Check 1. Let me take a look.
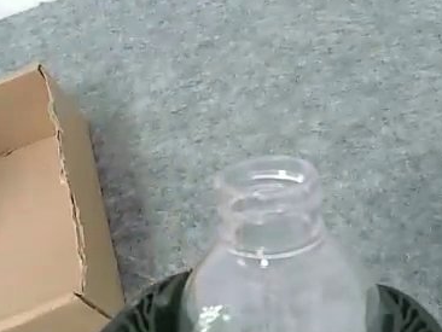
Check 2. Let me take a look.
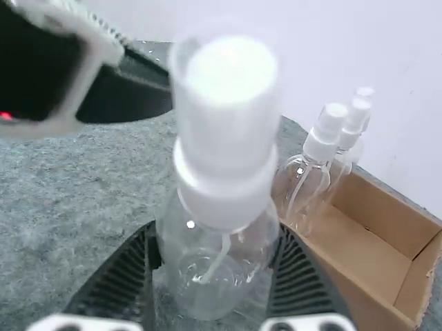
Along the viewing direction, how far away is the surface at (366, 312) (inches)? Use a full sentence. The distance from the camera to the surface at (366, 312) comes out to 9 in.
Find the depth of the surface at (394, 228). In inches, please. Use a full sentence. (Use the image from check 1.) From where the picture was taken, the surface at (394, 228) is about 11 in away.
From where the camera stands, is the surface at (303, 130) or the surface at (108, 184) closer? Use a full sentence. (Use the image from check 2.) Out of the surface at (303, 130) and the surface at (108, 184), closest to the camera is the surface at (108, 184).
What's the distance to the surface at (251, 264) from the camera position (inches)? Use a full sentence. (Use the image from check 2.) From the lens, the surface at (251, 264) is about 5 in away.
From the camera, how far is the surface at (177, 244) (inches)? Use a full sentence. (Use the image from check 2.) Relative to the camera, the surface at (177, 244) sits at a depth of 4 in.
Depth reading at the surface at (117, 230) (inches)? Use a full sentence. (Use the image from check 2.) The camera sees the surface at (117, 230) at a depth of 11 in.
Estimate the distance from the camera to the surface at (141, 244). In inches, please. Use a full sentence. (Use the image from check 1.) The surface at (141, 244) lies at roughly 12 in from the camera.
